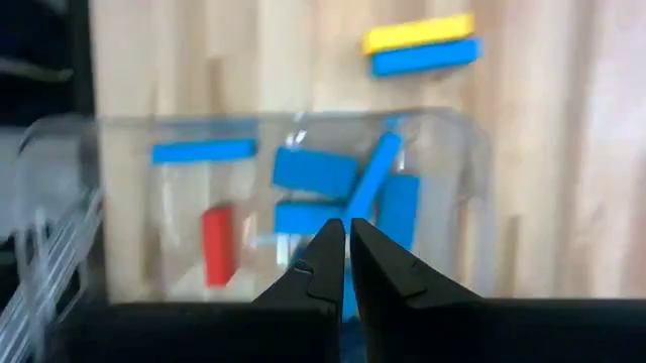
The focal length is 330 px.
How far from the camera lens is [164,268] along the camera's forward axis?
11.50 inches

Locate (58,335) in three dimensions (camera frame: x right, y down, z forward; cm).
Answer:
(-18.8, 11.1, 23.0)

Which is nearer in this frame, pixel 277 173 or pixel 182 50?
pixel 277 173

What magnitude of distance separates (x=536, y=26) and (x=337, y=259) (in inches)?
10.93

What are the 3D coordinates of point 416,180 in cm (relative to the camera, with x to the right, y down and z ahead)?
(7.2, 0.1, 25.1)

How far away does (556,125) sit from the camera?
0.262m

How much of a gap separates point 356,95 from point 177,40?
0.505 ft

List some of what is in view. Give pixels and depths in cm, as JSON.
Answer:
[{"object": "red block", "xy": [217, 245], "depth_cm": 25.4}, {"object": "yellow block", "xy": [419, 33], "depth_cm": 23.4}, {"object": "blue blocks", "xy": [338, 197], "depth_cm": 25.0}]

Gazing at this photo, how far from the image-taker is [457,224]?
0.276 meters

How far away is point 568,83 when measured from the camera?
0.843 feet

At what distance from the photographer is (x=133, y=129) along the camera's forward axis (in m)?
0.278

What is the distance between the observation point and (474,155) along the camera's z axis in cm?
26.8

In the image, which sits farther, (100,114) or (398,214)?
(100,114)

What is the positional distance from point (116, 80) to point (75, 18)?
5.8 centimetres

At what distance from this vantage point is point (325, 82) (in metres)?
0.266

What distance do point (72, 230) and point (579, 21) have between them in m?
0.435

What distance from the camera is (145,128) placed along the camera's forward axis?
0.278m

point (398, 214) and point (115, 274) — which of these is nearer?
point (398, 214)
